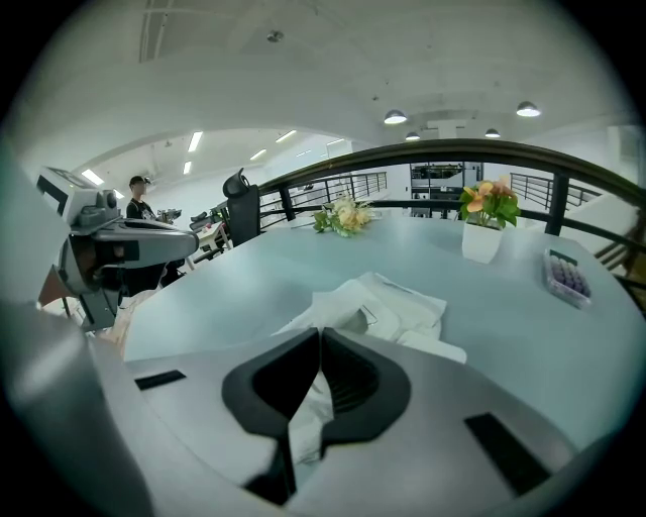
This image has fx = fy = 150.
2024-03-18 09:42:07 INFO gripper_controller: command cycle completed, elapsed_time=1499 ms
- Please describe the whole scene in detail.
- A black gripper is positioned over a pale table on which lies a crumpled white cloth or garment. Flowers, a white pot with a plant, and a clear container of small items are arranged farther back on the table. Beyond it are a dark railing, a bright indoor space with ceiling lights, and a person in dark clothing near robotic equipment on the left.
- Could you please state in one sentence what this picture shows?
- The picture shows a wide-angle view from a gripper facing a pale table with crumpled white fabric and flowers in a bright indoor space.
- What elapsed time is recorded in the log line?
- 1499 ms
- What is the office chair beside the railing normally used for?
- Sitting on
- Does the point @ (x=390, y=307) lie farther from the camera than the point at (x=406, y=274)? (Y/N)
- N
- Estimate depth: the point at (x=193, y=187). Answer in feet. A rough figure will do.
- Approx. 13 feet
